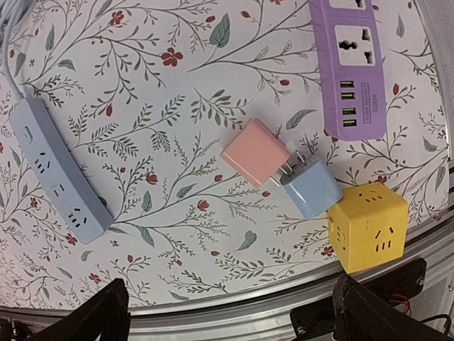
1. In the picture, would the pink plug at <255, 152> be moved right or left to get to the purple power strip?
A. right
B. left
A
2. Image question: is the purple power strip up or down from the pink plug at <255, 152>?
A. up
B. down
A
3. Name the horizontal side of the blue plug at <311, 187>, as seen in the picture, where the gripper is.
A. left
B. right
A
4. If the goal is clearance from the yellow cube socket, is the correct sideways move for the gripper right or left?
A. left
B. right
A
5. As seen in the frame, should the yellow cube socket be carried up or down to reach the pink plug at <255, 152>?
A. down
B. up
B
